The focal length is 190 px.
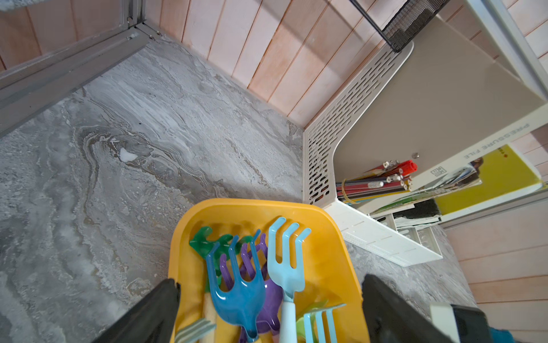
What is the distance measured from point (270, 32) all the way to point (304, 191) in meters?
0.344

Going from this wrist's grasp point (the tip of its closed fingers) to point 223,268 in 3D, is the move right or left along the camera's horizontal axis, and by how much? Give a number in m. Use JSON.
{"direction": "left", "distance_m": 0.048}

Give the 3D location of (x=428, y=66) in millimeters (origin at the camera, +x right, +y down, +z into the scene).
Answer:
(230, -147, 276)

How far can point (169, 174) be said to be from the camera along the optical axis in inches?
10.96

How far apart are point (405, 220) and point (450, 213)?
8.9 centimetres

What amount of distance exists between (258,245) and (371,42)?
0.467 meters

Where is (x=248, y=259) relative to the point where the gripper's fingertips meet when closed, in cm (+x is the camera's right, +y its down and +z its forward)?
(-2.4, 3.9, 12.1)

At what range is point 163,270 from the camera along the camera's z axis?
222mm

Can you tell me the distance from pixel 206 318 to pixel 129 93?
1.073 ft

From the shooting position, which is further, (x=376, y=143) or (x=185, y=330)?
(x=376, y=143)

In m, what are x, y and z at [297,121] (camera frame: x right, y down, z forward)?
(0.084, -0.151, 0.570)

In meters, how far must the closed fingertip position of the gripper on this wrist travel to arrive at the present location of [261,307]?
0.133

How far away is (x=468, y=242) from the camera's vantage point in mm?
681

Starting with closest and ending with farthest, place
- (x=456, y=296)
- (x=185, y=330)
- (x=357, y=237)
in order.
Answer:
1. (x=185, y=330)
2. (x=357, y=237)
3. (x=456, y=296)

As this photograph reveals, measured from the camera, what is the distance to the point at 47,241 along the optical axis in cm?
18.6

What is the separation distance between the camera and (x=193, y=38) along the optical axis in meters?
0.463

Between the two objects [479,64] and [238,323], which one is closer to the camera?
[238,323]

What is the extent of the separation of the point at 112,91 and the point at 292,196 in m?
0.342

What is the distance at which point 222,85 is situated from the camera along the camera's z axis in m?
0.443

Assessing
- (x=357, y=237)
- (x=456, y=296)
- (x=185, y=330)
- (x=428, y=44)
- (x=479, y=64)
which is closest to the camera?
(x=185, y=330)

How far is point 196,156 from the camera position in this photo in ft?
1.032

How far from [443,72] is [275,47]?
0.332 metres

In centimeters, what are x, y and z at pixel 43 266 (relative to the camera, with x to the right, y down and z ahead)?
(-21.0, 7.9, 17.7)

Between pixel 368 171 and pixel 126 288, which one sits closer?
pixel 126 288

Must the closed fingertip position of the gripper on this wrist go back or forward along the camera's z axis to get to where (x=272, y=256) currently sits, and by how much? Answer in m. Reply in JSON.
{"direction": "forward", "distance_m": 0.142}

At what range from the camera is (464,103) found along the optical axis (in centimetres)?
23.1

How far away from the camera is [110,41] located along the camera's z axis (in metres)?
0.362
